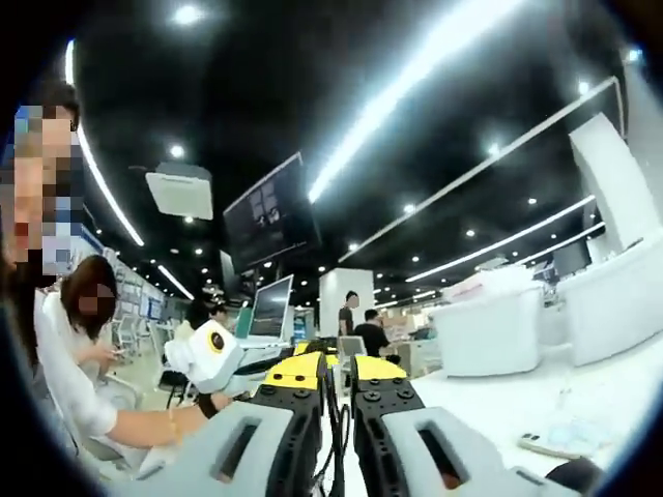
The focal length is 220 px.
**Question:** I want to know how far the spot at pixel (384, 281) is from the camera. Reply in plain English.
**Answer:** About 609 centimetres from the camera.

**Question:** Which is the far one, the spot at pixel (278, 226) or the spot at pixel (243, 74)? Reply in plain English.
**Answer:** That's the spot at pixel (243, 74).

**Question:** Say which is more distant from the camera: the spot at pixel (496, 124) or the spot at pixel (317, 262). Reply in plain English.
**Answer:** I think the spot at pixel (317, 262).

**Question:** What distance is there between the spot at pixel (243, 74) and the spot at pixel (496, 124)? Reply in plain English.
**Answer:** ~280 centimetres

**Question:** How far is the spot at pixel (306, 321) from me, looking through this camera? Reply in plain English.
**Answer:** I'd say 562 centimetres.

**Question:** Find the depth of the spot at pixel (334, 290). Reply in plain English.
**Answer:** 527 centimetres from the camera.

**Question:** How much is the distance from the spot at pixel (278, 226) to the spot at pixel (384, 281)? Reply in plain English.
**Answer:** I'd say 553 centimetres.

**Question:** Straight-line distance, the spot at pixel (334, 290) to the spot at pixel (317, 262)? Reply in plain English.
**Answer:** ~81 centimetres

